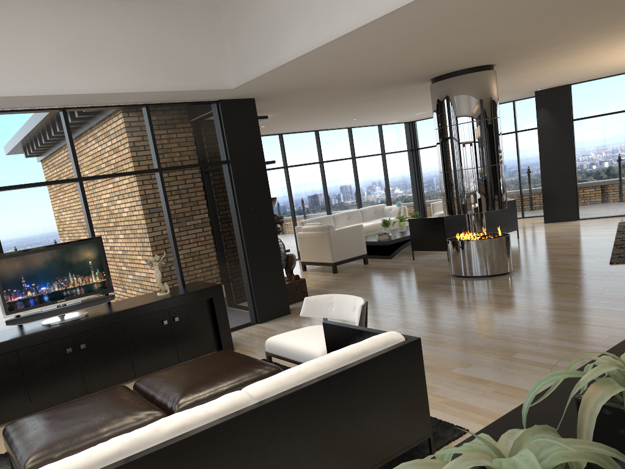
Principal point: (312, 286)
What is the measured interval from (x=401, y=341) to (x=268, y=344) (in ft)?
6.00

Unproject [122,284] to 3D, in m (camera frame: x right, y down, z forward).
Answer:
(-2.06, -0.02, 5.86)

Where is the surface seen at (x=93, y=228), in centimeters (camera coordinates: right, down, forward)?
(-228, -60, 559)

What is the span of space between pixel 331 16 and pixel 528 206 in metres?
9.89

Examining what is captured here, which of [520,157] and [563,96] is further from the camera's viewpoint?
[520,157]

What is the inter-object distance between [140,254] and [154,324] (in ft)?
3.23

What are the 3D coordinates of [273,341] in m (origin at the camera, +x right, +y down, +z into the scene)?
(-0.32, 0.45, 4.44)

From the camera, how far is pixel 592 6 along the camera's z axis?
4.63m

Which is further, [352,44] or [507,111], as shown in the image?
[507,111]

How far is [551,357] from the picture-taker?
4279mm

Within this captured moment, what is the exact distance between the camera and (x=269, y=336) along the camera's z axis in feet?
20.2

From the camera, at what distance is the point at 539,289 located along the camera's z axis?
637cm

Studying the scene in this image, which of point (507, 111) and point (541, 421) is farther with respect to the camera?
point (507, 111)

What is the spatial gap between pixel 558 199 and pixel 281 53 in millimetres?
8370

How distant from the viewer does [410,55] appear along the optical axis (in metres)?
5.51

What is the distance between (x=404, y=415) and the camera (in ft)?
9.35

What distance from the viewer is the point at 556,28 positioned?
5295mm

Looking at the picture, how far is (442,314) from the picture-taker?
5.96 meters

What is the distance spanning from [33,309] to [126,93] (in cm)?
220

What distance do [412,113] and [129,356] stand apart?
8863mm

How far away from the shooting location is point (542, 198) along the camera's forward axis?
37.6ft

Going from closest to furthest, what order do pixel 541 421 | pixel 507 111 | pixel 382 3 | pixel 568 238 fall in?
pixel 541 421, pixel 382 3, pixel 568 238, pixel 507 111

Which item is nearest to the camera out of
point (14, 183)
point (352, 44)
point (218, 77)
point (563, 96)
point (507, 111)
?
point (352, 44)
